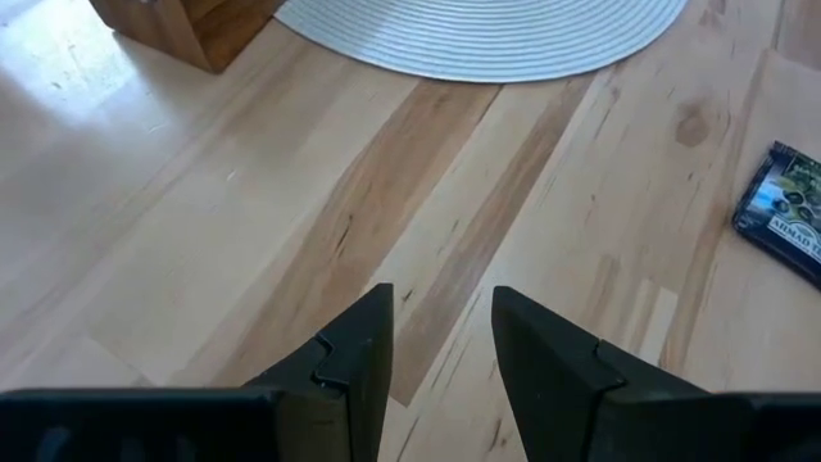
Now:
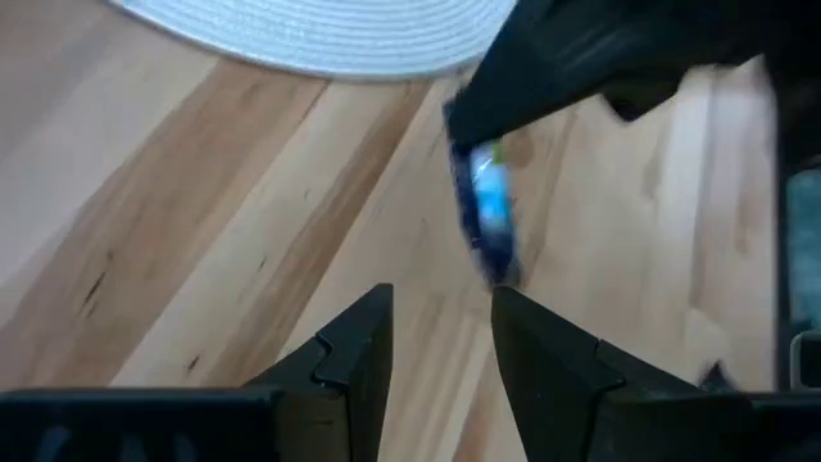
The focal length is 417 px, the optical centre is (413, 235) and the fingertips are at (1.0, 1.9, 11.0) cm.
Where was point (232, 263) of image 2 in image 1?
[432, 226]
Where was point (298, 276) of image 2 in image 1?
[483, 237]
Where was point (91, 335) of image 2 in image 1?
[340, 270]
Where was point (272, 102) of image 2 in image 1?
[456, 107]
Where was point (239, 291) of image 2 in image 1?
[438, 247]
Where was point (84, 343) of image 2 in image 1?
[336, 275]
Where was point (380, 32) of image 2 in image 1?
[541, 47]
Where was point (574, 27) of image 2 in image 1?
out of view
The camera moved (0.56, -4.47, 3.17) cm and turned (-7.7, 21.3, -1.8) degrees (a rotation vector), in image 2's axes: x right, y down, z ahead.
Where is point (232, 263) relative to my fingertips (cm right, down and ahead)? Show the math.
In image 1: (432, 226)
Lens distortion: small
Without the rotation = (432, 226) rotated by (7.7, -21.3, 1.8) degrees = (272, 165)
Disparity in y = 165 - 263 = -98 px
Pixels from centre = 165 - 235 = -70 px
Depth = (focal length * move down - pixels from centre * move ahead) / disparity = (417 * (-4.47) - (-70) * 3.17) / (-98) = (-1863.99 - (-221.9)) / (-98) = -1642.09 / (-98) = 16.8 cm
Right of the camera = (x - centre x) * depth / focal length = (232 - 413) * 16.8 / 417 = -7.3 cm
Down from the camera = (y - centre y) * depth / focal length = (263 - 235) * 16.8 / 417 = 1.1 cm
From the fingertips = (right, down, depth) - fingertips = (-7.3, 1.1, 16.8) - (1.0, 1.9, 11.0) = (-8.3, -0.8, 5.8) cm
Between the fingers? no
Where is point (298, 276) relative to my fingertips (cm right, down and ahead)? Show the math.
In image 1: (483, 237)
Lens distortion: small
Without the rotation = (483, 237) rotated by (7.7, -21.3, 1.8) degrees = (327, 180)
Disparity in y = 180 - 276 = -96 px
Pixels from centre = 180 - 235 = -55 px
Depth = (focal length * move down - pixels from centre * move ahead) / disparity = (417 * (-4.47) - (-55) * 3.17) / (-96) = (-1863.99 - (-174.35)) / (-96) = -1689.64 / (-96) = 17.6 cm
Right of the camera = (x - centre x) * depth / focal length = (298 - 413) * 17.6 / 417 = -4.9 cm
Down from the camera = (y - centre y) * depth / focal length = (276 - 235) * 17.6 / 417 = 1.7 cm
From the fingertips = (right, down, depth) - fingertips = (-4.9, 1.7, 17.6) - (1.0, 1.9, 11.0) = (-5.9, -0.2, 6.6) cm
Between the fingers? no
